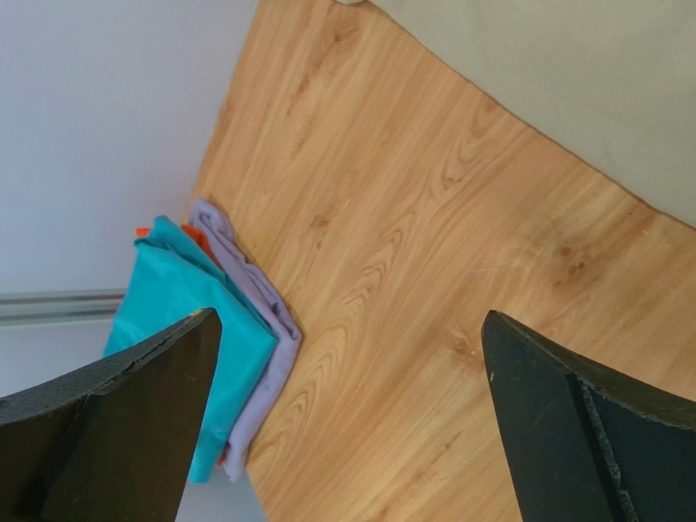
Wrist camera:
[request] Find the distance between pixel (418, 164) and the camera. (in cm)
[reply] 33.9
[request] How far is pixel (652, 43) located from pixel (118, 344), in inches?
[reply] 21.7
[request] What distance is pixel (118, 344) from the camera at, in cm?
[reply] 53.5
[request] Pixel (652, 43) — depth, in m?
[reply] 0.227
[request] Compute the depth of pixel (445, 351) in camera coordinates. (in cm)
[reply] 32.1
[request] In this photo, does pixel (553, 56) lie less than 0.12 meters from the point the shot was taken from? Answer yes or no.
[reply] No
